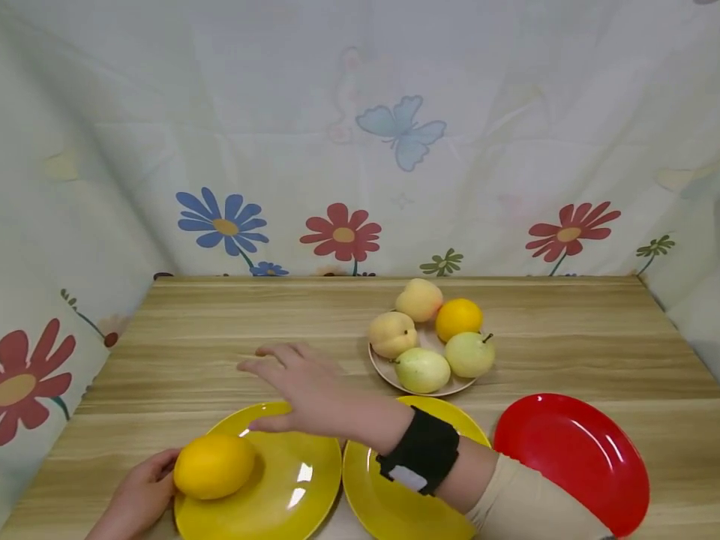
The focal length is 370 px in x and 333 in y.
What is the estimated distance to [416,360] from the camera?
534mm

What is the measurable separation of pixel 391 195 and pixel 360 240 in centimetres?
12.9

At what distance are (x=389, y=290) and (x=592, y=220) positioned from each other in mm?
405

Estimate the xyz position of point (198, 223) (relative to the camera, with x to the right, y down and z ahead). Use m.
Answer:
(-0.284, -0.091, 0.686)

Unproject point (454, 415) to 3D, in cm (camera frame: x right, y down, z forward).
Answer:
(13.4, 22.8, 50.8)

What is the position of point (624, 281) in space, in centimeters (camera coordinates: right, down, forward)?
(55.3, 2.6, 71.8)

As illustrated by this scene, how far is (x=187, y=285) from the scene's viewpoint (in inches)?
30.56

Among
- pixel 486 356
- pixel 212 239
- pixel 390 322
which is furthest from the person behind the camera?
pixel 212 239

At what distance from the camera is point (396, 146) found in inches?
21.27

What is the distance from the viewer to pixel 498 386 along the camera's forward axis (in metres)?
0.57

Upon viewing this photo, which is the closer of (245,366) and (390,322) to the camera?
(245,366)

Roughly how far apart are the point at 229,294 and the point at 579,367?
0.65m

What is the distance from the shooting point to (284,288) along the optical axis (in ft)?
2.48

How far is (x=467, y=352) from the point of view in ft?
1.73

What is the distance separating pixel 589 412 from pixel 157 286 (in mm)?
801

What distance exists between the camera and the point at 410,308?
615 millimetres

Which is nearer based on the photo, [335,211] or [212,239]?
[335,211]

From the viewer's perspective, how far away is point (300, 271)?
782 millimetres

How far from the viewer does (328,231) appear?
0.69 metres

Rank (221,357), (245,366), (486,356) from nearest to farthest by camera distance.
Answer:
(245,366) → (486,356) → (221,357)

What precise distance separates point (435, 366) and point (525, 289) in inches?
12.41

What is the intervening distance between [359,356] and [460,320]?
0.18m
